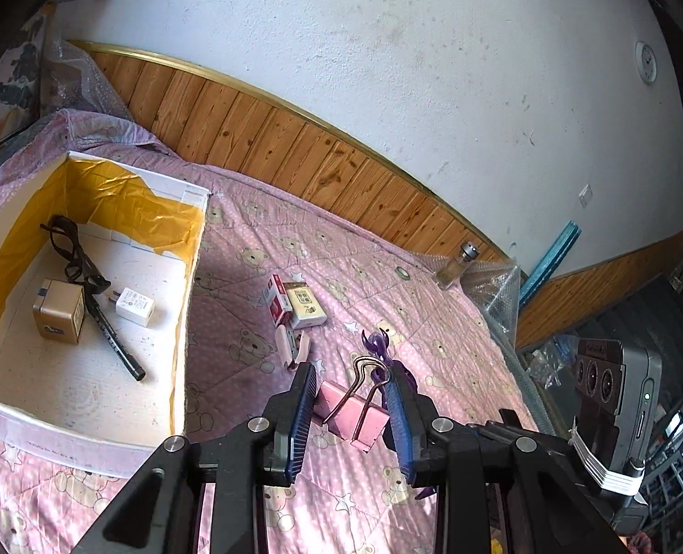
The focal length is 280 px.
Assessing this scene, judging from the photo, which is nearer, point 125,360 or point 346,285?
point 125,360

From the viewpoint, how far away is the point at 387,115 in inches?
25.06

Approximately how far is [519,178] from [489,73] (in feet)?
1.279

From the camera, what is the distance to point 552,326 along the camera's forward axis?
1.550 meters

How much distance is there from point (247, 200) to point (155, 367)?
46.2 cm

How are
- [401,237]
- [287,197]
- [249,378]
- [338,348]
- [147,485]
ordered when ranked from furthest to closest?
[401,237] > [287,197] > [338,348] > [249,378] > [147,485]

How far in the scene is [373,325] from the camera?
0.529 meters

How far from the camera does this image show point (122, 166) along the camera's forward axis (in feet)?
0.825

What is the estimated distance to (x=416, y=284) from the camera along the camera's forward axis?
811mm

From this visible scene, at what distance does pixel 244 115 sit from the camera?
1.875 feet

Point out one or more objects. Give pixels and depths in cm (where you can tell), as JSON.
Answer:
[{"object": "box", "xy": [183, 317]}, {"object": "pink binder clip", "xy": [354, 413], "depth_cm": 10.9}, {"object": "round wall clock", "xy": [647, 61]}, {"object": "cable", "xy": [68, 247]}, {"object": "scuffed white wall", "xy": [396, 54]}, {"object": "bed", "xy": [442, 317], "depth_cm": 75.1}]

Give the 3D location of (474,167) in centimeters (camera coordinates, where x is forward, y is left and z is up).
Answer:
(76.2, -40.6, 34.7)

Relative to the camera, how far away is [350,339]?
46.3 centimetres

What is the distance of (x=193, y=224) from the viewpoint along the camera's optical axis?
1.109 feet

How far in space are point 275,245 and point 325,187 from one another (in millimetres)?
276

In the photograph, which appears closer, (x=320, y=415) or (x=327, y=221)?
(x=320, y=415)

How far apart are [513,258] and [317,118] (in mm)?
946

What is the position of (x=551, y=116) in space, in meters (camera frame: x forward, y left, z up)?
(0.649, -0.702, 0.568)
